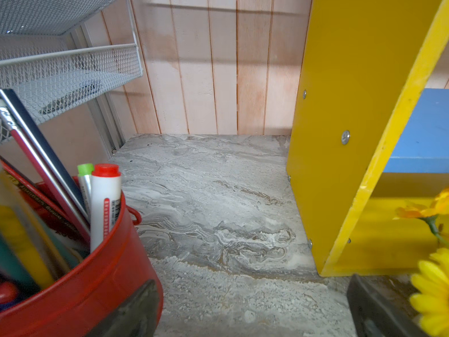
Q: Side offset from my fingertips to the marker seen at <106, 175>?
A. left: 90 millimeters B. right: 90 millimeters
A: A.
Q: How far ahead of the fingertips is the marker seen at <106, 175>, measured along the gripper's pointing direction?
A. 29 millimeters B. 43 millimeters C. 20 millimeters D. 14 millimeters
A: B.
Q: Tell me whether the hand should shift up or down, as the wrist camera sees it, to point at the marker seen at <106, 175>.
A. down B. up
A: B.
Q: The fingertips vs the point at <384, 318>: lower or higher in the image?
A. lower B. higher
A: B.
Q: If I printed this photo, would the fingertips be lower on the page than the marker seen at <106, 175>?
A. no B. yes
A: B.
